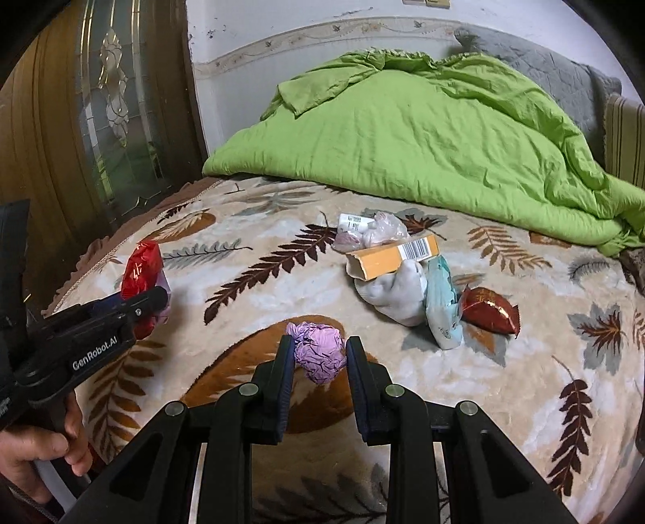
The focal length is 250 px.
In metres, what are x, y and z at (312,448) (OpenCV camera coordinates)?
(-0.004, 0.110, 0.133)

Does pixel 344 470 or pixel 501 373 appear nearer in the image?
pixel 344 470

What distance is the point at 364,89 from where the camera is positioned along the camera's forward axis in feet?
1.554

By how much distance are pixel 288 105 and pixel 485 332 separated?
0.678 m

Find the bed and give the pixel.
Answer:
(282,282)

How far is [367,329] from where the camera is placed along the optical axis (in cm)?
21.7

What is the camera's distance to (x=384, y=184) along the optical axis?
44.4 centimetres

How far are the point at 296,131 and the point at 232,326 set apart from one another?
49.3 centimetres

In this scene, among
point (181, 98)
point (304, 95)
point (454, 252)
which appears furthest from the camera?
point (181, 98)

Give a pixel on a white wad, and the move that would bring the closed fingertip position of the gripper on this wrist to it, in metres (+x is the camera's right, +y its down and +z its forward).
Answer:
[396,298], offset (0.065, -0.019, 0.073)

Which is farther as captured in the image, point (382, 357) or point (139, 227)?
point (139, 227)

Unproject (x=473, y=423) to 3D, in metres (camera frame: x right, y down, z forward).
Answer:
(0.047, 0.043, 0.054)

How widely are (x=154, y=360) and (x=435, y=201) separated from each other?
48.4 cm

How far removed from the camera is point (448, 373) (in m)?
0.170

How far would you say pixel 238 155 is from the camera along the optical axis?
1.844 feet

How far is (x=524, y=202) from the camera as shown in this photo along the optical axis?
337 millimetres

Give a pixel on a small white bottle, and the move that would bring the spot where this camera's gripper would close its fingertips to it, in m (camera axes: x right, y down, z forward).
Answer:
(354,222), offset (0.047, -0.111, 0.189)

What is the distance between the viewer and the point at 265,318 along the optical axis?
23.4cm

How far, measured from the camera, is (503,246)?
0.307m

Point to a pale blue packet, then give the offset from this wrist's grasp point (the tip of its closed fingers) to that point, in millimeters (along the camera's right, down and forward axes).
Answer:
[441, 310], offset (93, -12, 43)

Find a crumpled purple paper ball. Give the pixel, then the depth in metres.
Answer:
(318, 353), 0.111 metres

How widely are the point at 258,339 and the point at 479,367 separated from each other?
0.645 ft

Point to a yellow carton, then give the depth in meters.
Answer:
(392, 256), 0.239 meters
